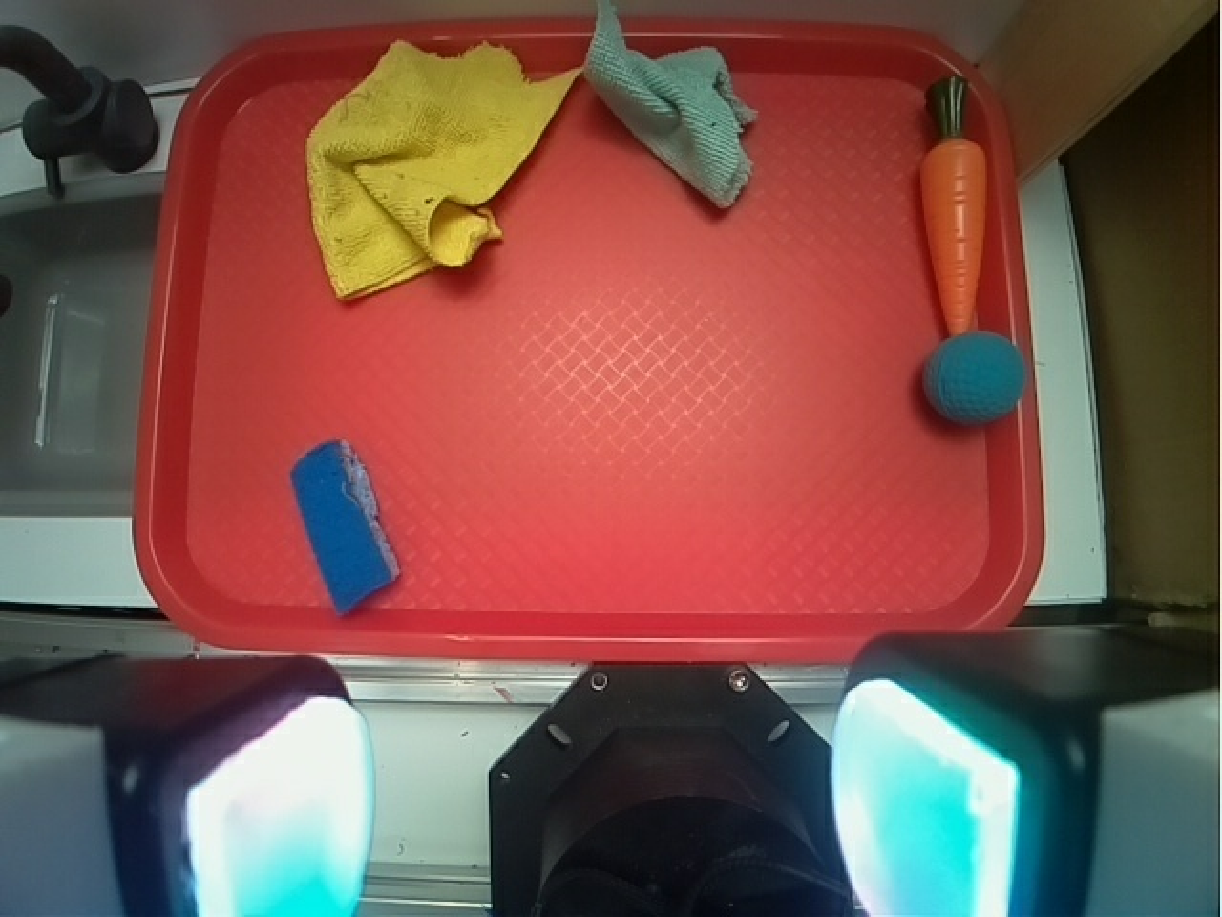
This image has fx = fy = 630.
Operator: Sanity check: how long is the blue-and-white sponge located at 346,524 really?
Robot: Around 0.071 m
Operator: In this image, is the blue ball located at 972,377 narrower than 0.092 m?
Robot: Yep
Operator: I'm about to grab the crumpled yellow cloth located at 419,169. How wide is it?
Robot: Around 0.091 m
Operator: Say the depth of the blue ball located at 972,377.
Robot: Around 0.271 m
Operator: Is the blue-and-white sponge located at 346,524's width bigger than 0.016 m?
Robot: Yep
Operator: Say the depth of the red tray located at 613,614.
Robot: Around 0.290 m
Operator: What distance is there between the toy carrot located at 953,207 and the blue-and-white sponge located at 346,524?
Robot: Around 0.317 m
